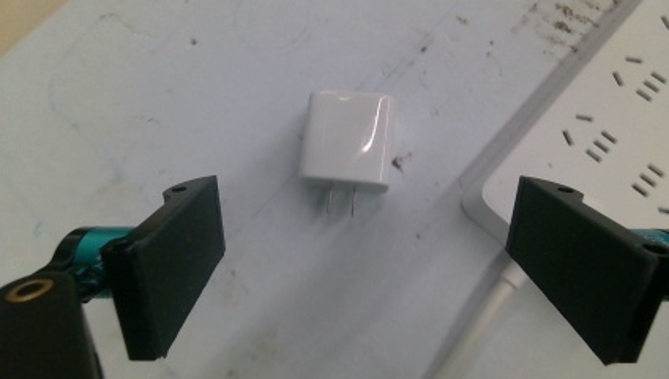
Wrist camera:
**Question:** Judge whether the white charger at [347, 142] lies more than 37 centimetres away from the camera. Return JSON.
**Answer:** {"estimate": false}

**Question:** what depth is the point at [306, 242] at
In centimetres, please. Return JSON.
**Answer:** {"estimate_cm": 18.9}

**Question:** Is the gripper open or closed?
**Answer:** It is open.

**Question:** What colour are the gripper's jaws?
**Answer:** Black

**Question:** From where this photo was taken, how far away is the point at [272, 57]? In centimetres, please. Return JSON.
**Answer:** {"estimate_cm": 21.6}

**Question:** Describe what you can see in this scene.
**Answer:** A small white plug-in charger with two metal prongs sits on a pale, marked surface between two dark gripper jaws. On the right is part of a white power strip with several outlets and a white cord.

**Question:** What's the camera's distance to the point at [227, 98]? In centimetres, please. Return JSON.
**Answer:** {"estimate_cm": 21.1}

